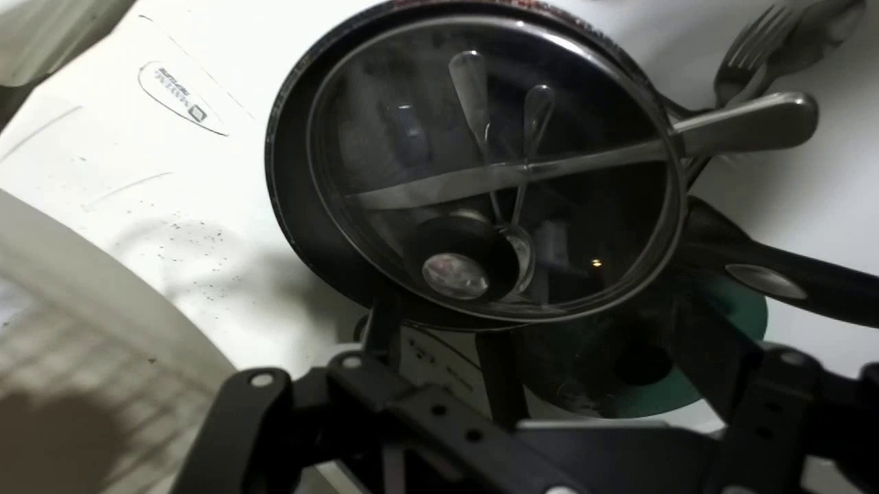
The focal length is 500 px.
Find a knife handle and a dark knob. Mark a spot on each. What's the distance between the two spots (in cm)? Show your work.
Knife handle: pixel (749, 130), depth ≈ 19.7 cm
Dark knob: pixel (457, 272), depth ≈ 21.8 cm
Offset in the image plane ≈ 12.6 cm
Depth offset = 21.8 − 19.7 = 2.1 cm
Straight-line distance = √(offset in the image plane² + depth offset²) = √(12.6² + 2.1²) = 12.8 cm
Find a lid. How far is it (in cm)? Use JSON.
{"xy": [611, 227], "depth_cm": 25.2}
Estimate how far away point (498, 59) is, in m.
0.21
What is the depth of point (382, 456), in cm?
10.1
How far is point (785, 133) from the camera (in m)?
0.20
